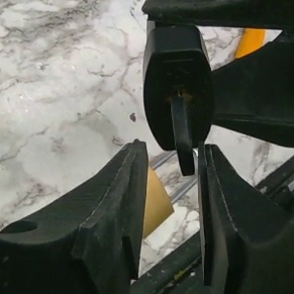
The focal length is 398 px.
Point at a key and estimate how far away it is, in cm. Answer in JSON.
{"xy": [184, 129], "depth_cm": 15.2}
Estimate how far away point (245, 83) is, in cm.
21.3
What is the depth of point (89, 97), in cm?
38.3
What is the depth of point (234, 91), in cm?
20.9
